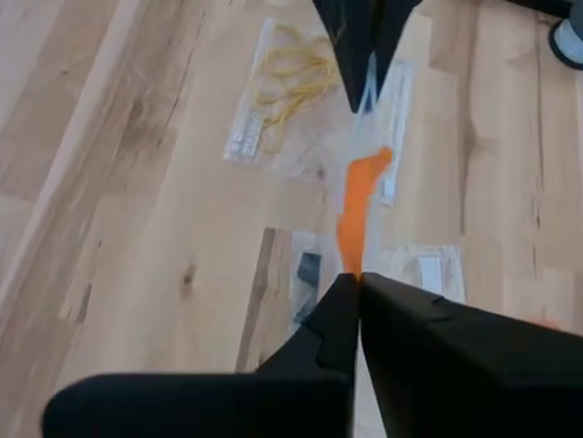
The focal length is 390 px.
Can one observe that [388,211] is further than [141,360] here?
Yes

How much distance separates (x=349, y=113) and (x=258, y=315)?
0.203 metres

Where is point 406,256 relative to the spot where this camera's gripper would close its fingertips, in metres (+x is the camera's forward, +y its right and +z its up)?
(0.230, 0.083, -0.013)

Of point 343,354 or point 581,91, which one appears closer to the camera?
point 343,354

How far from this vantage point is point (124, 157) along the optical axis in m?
0.336

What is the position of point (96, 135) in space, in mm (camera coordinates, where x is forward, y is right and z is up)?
(338, -162, 69)

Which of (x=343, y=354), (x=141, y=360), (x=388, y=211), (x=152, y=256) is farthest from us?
(x=388, y=211)

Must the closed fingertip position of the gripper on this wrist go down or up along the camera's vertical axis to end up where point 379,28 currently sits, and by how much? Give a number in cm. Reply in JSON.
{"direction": "up", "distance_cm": 10.7}

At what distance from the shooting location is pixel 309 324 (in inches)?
2.86

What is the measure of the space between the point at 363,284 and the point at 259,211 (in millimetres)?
244

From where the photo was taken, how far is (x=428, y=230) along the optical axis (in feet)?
1.141

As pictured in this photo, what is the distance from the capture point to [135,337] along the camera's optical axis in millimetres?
297

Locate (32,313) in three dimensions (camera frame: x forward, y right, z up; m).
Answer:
(0.294, -0.187, -0.068)

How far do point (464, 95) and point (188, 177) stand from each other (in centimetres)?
28.7

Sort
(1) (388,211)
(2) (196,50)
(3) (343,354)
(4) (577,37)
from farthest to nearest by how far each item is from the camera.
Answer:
(4) (577,37)
(2) (196,50)
(1) (388,211)
(3) (343,354)

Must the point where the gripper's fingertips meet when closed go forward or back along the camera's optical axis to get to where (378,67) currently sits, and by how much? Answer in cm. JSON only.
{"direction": "forward", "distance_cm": 7.5}

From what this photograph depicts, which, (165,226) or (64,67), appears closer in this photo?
(165,226)

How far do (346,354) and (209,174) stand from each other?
0.294 metres

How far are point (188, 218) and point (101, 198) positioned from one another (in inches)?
2.76

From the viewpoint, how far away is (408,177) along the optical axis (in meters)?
0.361

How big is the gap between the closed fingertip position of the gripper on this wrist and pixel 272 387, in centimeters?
7.6

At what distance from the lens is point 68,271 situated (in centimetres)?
30.5

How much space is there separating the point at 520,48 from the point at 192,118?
36.7 cm

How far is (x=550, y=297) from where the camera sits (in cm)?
34.4

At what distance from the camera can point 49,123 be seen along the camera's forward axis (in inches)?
13.25

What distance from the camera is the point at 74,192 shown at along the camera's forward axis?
1.058 ft

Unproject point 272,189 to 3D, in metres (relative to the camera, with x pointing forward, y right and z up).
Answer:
(0.342, -0.016, 0.026)
